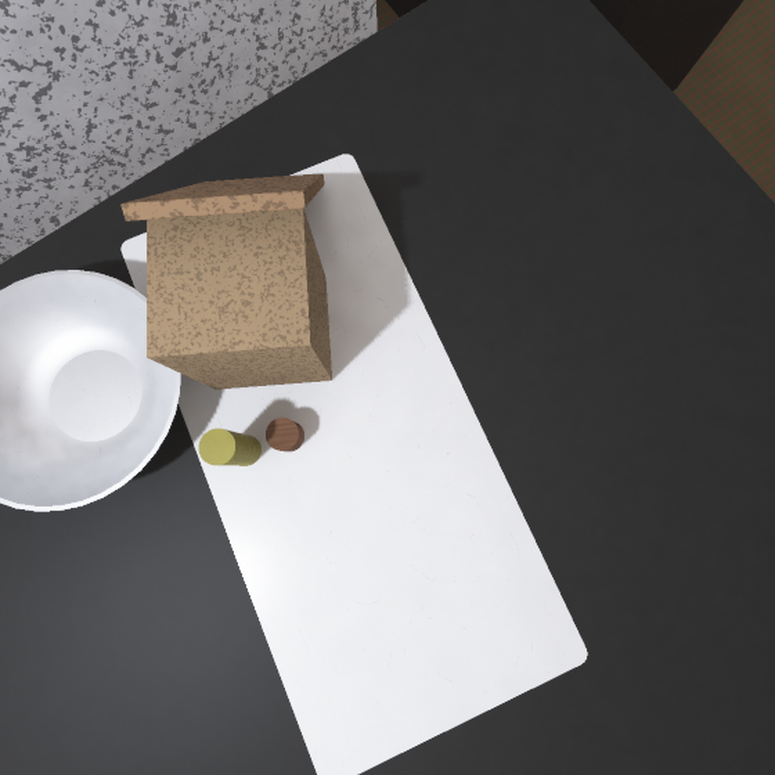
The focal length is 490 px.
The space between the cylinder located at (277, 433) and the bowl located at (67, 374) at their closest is 6.0 cm.
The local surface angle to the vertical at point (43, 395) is 83°.
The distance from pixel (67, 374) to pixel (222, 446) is 16.4 cm.
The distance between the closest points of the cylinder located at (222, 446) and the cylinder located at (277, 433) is 1.0 cm.
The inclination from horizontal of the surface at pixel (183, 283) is 0°.
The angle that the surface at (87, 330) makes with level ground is 36°.
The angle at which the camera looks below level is 81°.
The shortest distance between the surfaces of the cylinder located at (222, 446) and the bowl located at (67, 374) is 2.9 cm.
